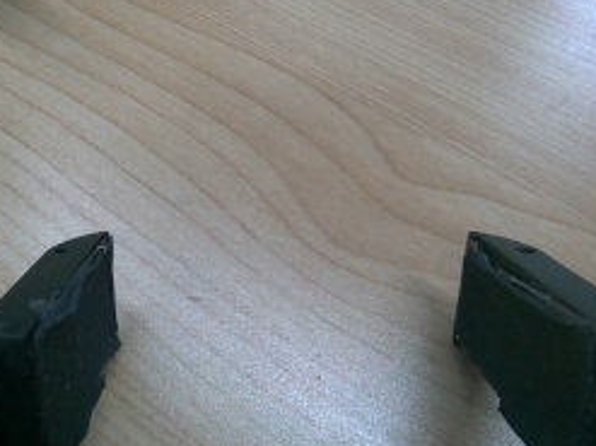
Query: What is the depth value of the surface at (389,333)? Round it.
Result: 11 cm
Query: What is the depth value of the surface at (51,44)? Round it.
Result: 14 cm
Query: What is the depth value of the surface at (399,169)? Round it.
Result: 13 cm
Query: What is the depth value of the surface at (392,324)? Round it.
Result: 11 cm
Query: What is the depth value of the surface at (423,317)? Round it.
Result: 11 cm
